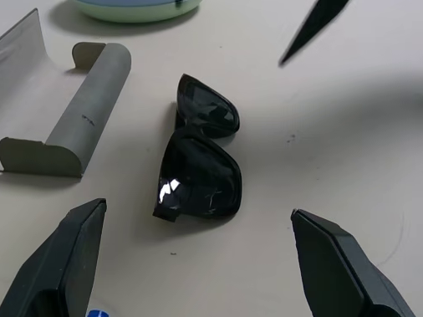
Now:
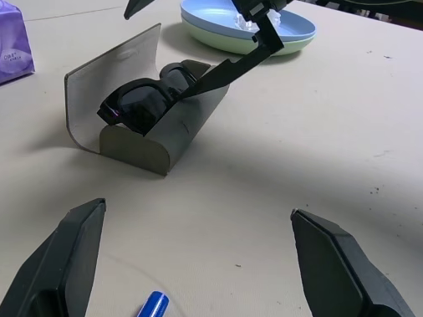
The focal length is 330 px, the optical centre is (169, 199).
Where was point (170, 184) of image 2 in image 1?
[88, 185]
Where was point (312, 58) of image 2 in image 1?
[210, 11]
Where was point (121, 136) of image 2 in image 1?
[21, 148]
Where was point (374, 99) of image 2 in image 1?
[276, 43]
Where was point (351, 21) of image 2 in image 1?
out of view
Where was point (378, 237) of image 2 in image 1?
[302, 186]
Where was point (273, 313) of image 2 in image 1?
[217, 293]
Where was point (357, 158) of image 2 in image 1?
[270, 109]
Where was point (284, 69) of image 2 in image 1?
[184, 29]
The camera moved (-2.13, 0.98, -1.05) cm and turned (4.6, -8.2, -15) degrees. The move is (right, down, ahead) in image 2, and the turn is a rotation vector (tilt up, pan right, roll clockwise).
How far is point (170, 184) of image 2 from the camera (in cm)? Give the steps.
In image 1: (88, 185)
Lens distortion: small
Corrected for the turn = (88, 185) rotated by (-4.6, 8.2, 15) degrees = (139, 197)
Disparity in x = 139 - 170 = -31 px
Pixels from centre = 139 - 169 = -30 px
Depth = (focal length × move right - pixels from centre × move ahead) / disparity = (330 × (-2.13) - (-30) × (-1.05)) / (-31) = (-702.9 - 31.5) / (-31) = -734.4 / (-31) = 23.7 cm
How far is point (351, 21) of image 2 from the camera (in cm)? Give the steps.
In image 1: out of view, so can't triangulate
Depth ≈ 60.2 cm
